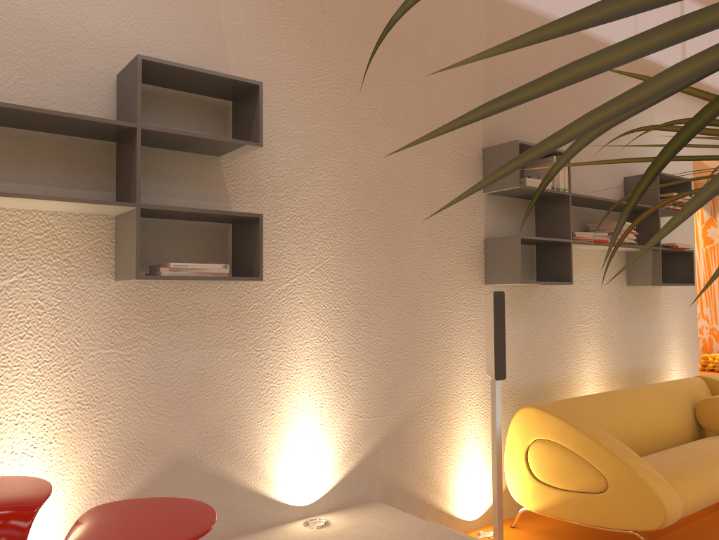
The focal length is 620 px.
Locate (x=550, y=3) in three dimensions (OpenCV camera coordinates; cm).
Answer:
(124, -174, 407)

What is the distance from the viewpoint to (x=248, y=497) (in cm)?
264

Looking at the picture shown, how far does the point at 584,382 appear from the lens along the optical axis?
162 inches

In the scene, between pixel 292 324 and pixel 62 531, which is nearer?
pixel 62 531

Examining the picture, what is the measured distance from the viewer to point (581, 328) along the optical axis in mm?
4125

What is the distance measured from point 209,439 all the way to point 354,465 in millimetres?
768

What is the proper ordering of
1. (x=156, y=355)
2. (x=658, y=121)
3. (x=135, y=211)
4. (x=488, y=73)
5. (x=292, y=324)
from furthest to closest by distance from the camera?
(x=658, y=121)
(x=488, y=73)
(x=292, y=324)
(x=156, y=355)
(x=135, y=211)

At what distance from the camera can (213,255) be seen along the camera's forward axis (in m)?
2.58

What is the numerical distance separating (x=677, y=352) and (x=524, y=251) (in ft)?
6.56

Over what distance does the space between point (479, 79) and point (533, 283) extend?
4.01 feet

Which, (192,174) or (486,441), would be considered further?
(486,441)

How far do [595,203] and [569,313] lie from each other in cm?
73

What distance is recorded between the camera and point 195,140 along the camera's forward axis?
234 centimetres

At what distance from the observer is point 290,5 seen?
9.39ft

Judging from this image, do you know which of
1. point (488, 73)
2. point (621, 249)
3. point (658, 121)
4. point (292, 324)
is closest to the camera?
point (292, 324)

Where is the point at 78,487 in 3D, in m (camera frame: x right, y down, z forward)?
(-1.01, 0.78, 2.24)

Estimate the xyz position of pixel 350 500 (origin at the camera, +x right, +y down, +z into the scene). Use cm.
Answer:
(-4, 109, 295)

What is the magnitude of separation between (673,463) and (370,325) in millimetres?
1744

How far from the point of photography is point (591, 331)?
420cm

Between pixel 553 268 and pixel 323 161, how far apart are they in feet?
5.43

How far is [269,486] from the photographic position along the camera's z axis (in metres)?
2.70

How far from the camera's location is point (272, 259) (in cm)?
275

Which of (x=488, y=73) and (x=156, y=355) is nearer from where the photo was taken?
(x=156, y=355)
